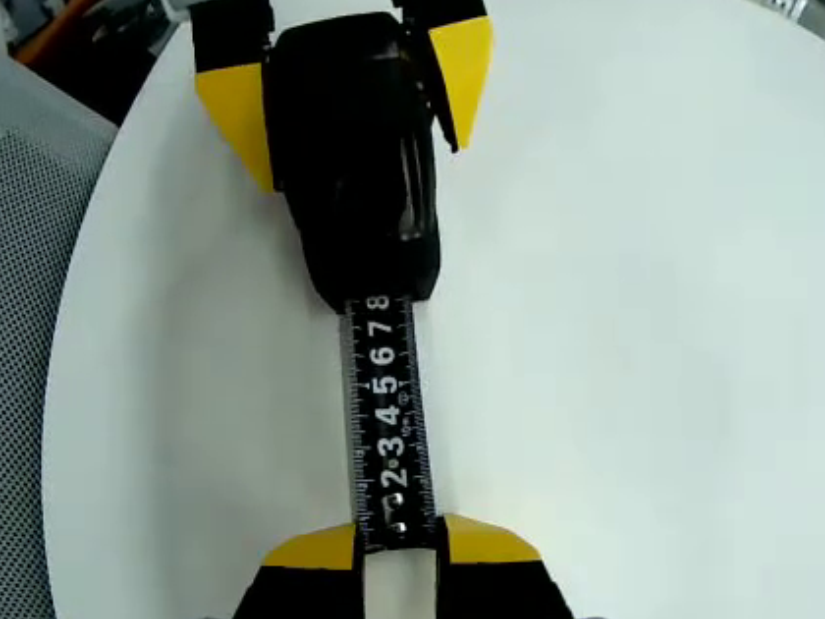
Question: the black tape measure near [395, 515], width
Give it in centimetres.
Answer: I'd say 2.4 centimetres.

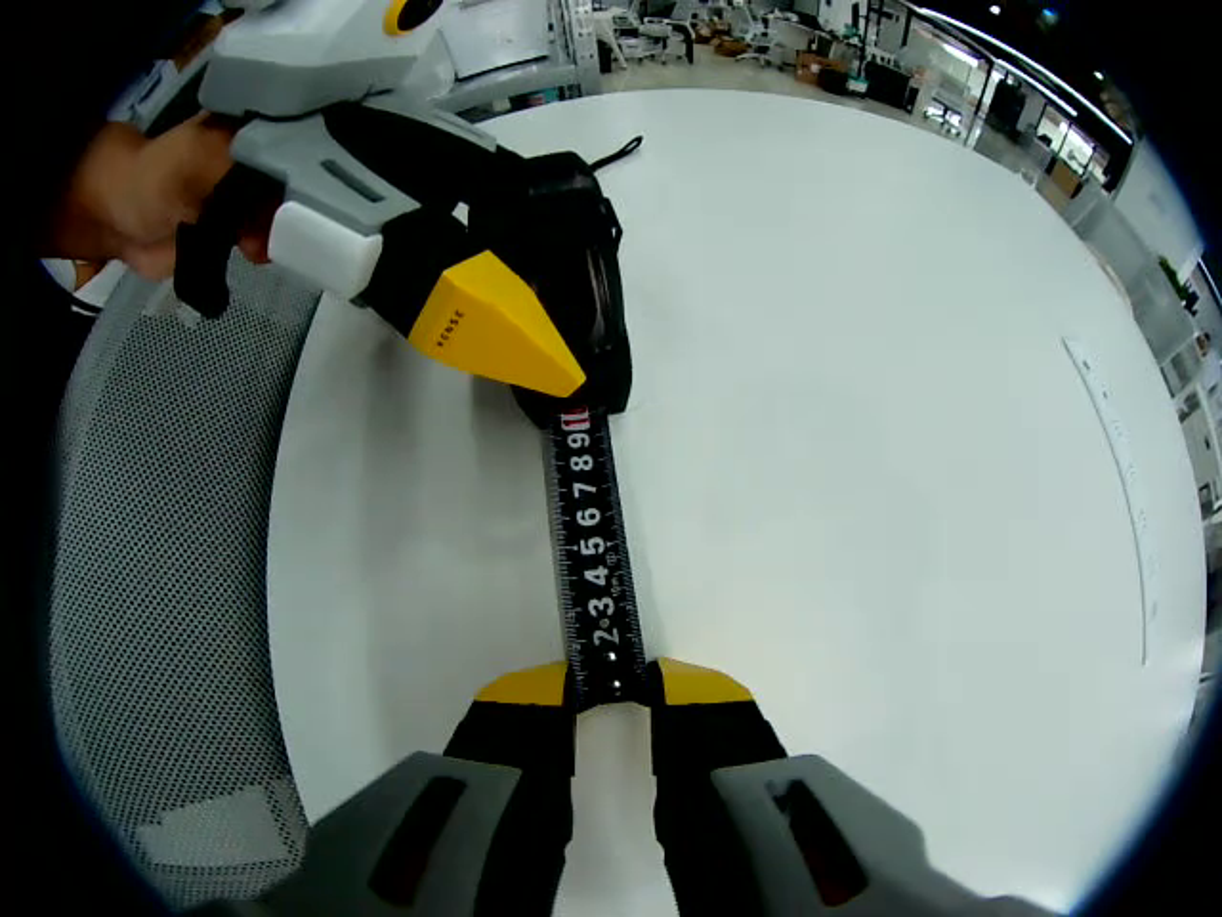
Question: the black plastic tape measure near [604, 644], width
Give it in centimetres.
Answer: I'd say 2.2 centimetres.

